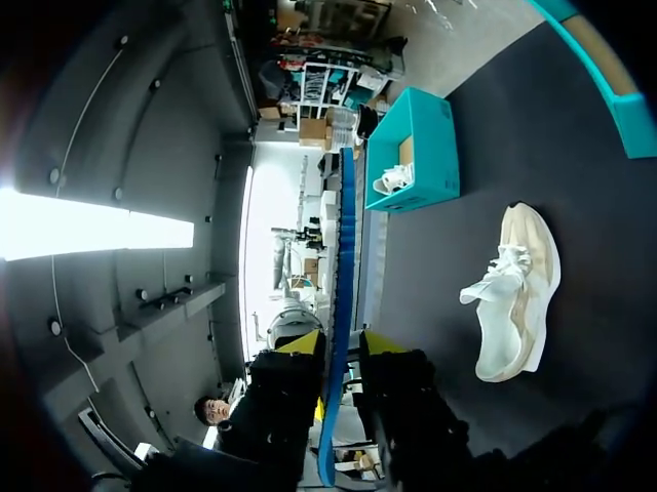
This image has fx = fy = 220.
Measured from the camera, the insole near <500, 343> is 0.23 m away.
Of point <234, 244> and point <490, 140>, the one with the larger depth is point <234, 244>.
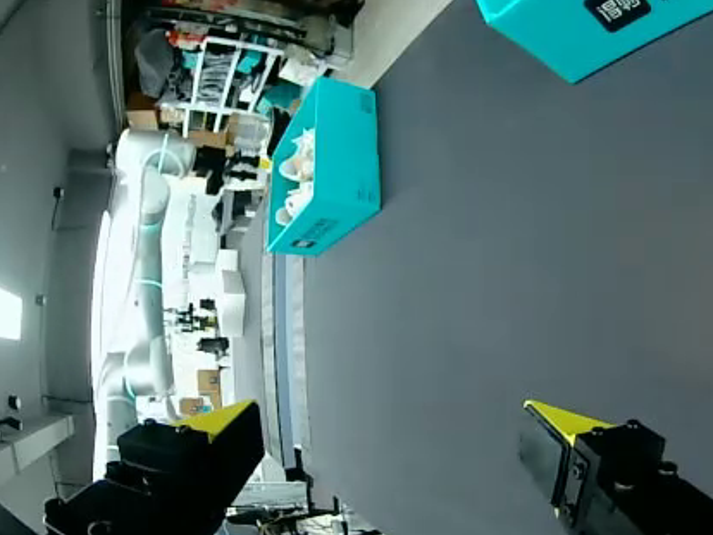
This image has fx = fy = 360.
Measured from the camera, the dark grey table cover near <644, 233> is 0.25 m away.
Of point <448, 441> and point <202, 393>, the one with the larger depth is point <202, 393>.
